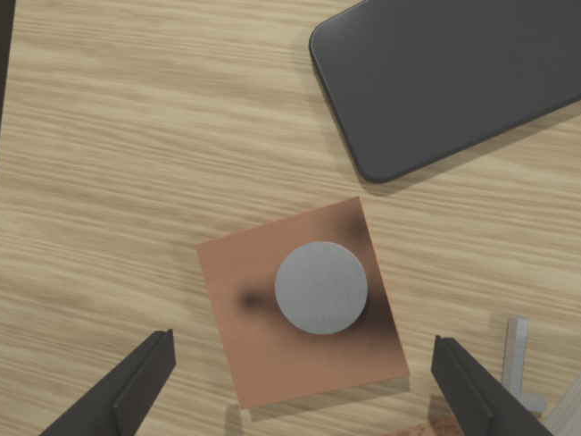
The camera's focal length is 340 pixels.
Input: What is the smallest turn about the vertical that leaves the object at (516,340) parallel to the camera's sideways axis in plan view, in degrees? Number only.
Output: 86
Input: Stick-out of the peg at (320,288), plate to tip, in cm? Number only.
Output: 0.7
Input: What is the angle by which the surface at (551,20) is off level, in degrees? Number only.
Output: 0
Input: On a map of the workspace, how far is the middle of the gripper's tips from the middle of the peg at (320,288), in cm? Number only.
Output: 1.7
